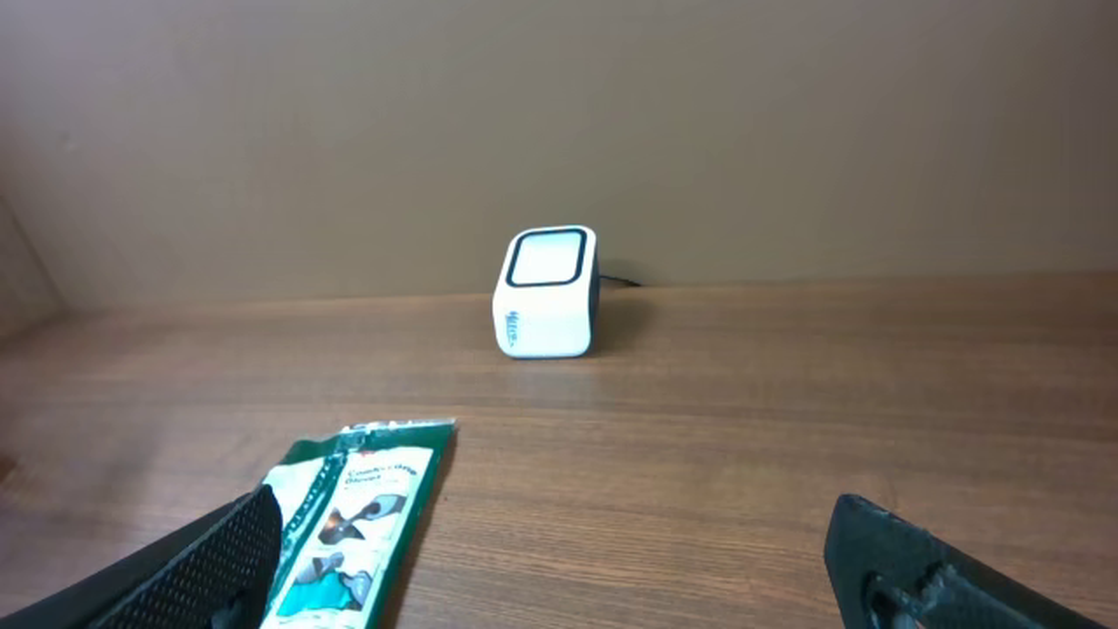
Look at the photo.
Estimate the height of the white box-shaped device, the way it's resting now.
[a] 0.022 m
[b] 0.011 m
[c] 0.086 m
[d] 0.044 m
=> c
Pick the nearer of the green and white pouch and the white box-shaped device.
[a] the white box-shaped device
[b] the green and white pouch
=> b
